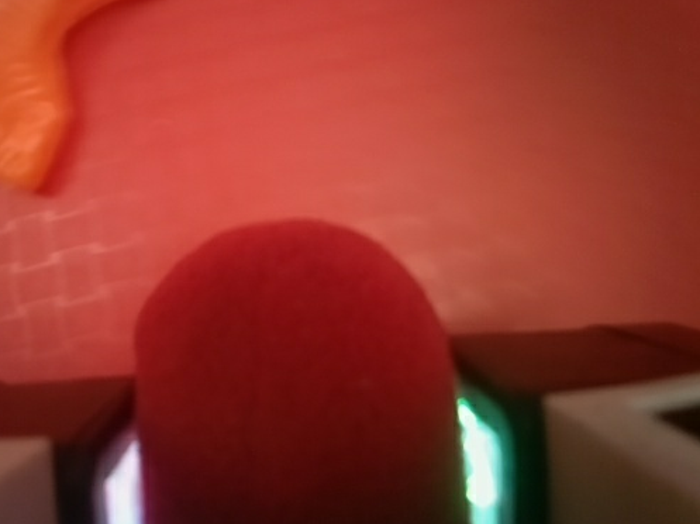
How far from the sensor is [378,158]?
98mm

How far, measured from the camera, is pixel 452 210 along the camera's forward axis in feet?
0.327

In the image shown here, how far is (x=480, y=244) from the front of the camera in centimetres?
10.0

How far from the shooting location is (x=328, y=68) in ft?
0.316

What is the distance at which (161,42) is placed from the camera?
0.299 ft

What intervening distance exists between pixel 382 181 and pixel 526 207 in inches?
1.23

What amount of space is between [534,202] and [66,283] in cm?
10.0

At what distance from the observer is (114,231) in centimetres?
9.1

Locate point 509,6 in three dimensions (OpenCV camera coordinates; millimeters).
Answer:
(35, -56, 101)

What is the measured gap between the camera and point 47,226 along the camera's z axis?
8.9 centimetres

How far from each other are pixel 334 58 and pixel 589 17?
0.058 metres

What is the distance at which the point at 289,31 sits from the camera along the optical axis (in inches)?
3.74

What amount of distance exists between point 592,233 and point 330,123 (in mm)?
61

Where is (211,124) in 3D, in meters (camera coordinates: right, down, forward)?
(-0.028, -0.029, 0.093)

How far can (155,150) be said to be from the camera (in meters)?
0.092

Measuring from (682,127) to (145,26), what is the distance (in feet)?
0.395

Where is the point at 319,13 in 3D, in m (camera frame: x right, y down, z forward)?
(-0.006, -0.053, 0.096)

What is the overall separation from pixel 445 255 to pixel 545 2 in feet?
0.200
